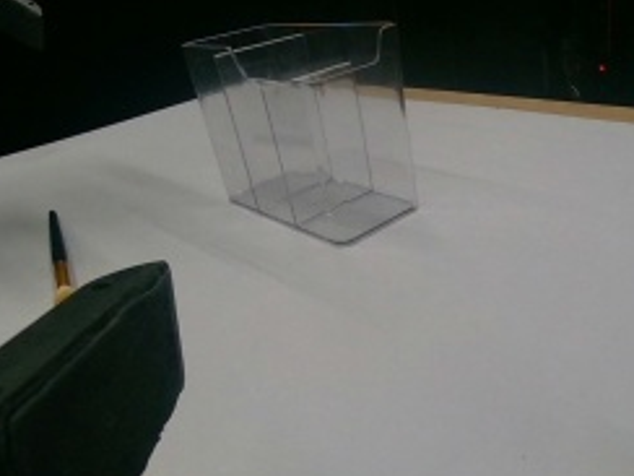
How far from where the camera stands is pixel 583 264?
0.790 ft

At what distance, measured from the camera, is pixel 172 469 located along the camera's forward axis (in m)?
0.188

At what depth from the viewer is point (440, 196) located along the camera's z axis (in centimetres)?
33.4

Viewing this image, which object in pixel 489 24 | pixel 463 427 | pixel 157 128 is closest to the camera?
pixel 463 427

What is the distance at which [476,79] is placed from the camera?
1.755m

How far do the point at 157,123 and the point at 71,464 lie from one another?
59.5 centimetres

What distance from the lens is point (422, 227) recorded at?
0.302 meters

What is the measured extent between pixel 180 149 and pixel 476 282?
1.155ft

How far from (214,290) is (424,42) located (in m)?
1.642

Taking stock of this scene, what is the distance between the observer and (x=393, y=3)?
5.191 ft

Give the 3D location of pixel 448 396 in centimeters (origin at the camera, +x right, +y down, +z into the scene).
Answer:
(4.5, 5.4, 18.8)

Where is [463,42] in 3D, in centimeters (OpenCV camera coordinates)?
(45.9, -61.0, 171.8)

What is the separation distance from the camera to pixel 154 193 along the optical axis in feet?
1.422

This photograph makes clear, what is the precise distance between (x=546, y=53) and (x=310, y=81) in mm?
1624

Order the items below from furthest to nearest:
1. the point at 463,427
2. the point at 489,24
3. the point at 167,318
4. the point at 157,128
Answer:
the point at 489,24 > the point at 157,128 > the point at 463,427 > the point at 167,318

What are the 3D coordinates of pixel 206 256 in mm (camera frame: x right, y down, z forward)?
(-59, 10, 323)

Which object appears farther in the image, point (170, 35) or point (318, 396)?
point (170, 35)

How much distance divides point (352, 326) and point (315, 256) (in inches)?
2.70

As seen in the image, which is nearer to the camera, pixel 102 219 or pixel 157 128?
pixel 102 219

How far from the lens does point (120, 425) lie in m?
0.078

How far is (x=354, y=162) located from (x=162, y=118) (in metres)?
0.413

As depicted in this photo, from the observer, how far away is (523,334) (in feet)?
0.684
